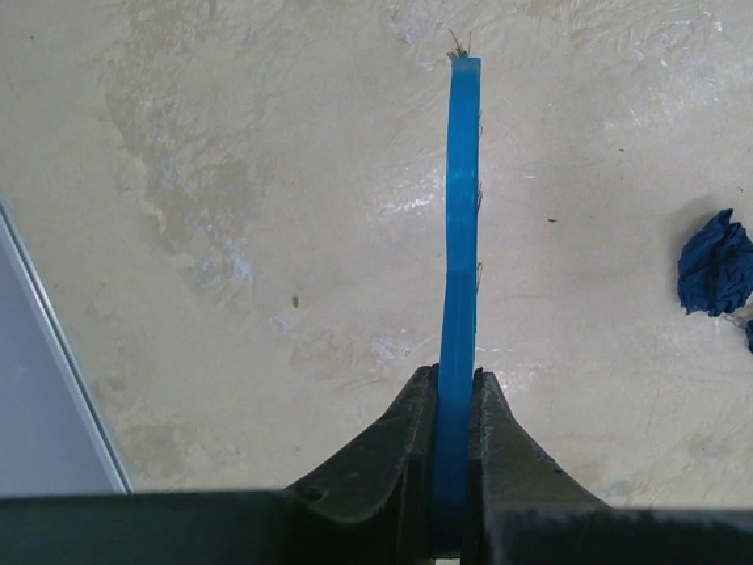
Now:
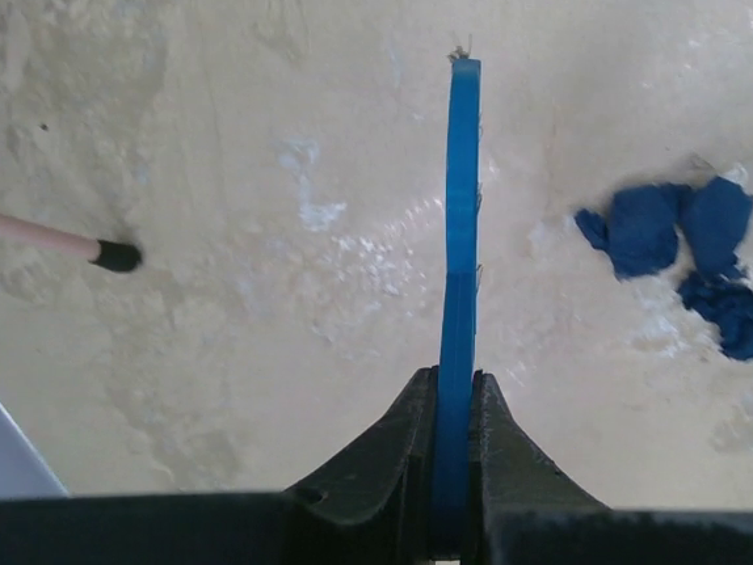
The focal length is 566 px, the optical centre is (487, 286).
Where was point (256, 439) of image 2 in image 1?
[282, 175]
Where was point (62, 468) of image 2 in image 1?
[23, 207]
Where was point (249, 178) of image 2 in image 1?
out of view
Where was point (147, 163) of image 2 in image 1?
out of view
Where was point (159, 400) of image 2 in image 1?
[171, 115]
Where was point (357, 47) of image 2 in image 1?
out of view
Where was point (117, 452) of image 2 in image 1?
[100, 187]
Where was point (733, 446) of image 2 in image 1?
out of view
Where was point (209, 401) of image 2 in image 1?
[234, 119]
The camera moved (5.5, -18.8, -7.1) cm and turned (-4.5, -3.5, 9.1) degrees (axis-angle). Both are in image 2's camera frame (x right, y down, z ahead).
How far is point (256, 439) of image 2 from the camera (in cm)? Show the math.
In image 1: (282, 175)
Lens distortion: small
Corrected for the turn = (282, 175) rotated by (4.5, 3.5, -9.1) degrees = (299, 162)
Shift in y = 162 - 439 = -277 px
Pixels from centre = 162 - 286 = -124 px
Depth = (focal length * move down - pixels from centre * move ahead) / shift = (566 * (-18.8) - (-124) * (-7.1)) / (-277) = (-10640.8 - 880.4) / (-277) = -11521.2 / (-277) = 41.6 cm
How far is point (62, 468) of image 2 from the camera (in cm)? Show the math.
In image 1: (23, 207)
Lens distortion: small
Corrected for the turn = (23, 207) rotated by (4.5, 3.5, -9.1) degrees = (65, 235)
Shift in y = 235 - 468 = -233 px
Pixels from centre = 235 - 286 = -51 px
Depth = (focal length * move down - pixels from centre * move ahead) / shift = (566 * (-18.8) - (-51) * (-7.1)) / (-233) = (-10640.8 - 362.1) / (-233) = -11002.9 / (-233) = 47.2 cm
